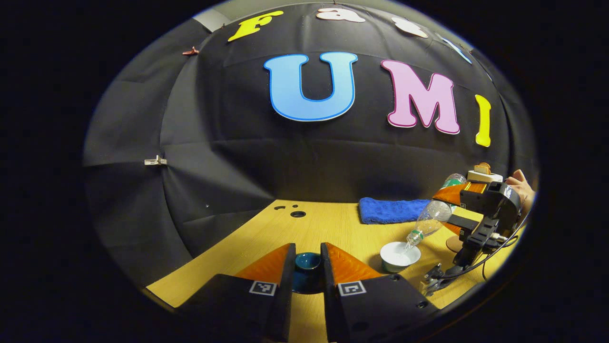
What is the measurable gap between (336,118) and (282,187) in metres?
0.377

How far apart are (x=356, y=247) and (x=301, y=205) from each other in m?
0.347

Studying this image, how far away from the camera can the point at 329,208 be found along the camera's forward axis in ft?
1.885

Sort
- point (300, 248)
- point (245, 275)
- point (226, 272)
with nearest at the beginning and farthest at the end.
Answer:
1. point (245, 275)
2. point (226, 272)
3. point (300, 248)

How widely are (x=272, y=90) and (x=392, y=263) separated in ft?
2.063

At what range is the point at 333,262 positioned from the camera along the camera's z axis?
100mm

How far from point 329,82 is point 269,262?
0.545 metres

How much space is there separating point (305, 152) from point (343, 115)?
7.89 inches

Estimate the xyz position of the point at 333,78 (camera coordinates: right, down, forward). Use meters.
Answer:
(0.098, -0.360, 0.408)

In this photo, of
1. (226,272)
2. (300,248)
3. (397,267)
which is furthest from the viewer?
(300,248)

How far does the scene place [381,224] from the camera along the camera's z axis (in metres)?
0.410

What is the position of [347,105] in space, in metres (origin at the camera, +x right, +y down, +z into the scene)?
(0.139, -0.252, 0.433)

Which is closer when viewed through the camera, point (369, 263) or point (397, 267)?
point (397, 267)

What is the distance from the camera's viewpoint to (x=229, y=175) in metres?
0.596

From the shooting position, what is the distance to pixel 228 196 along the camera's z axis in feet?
1.950

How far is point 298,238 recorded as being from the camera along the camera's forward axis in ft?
1.182

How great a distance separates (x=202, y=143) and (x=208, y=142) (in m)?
0.027

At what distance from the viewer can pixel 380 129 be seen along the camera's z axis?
0.441m

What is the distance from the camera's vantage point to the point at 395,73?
34.8cm

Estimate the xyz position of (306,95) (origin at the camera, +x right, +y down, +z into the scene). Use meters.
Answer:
(0.005, -0.291, 0.442)

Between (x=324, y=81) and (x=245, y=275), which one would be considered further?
(x=324, y=81)

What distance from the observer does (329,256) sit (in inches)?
4.44

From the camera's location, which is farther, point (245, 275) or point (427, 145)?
point (427, 145)
